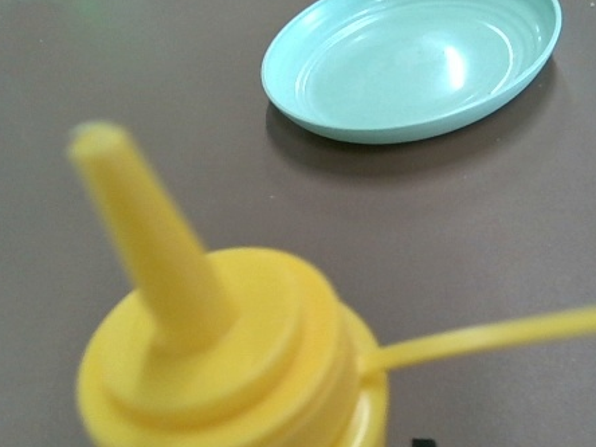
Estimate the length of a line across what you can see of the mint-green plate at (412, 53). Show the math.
Actual size ≈ 19.3 cm
Edge pixels: (266, 91), (559, 14)
Apparent size = √((559 - 266)² + (91 - 14)²) = 303 px
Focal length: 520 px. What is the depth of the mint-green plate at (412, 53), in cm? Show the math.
Distance from the camera = focal length × actual size / apparent size = 520 × 19.3 / 303 = 33.1 cm
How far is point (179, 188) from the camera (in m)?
0.34
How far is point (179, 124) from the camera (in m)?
0.39
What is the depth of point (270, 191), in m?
0.32
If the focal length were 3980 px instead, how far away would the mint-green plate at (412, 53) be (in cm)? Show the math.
Distance from the camera = focal length × actual size / apparent size = 3980 × 19.3 / 303 = 253.5 cm
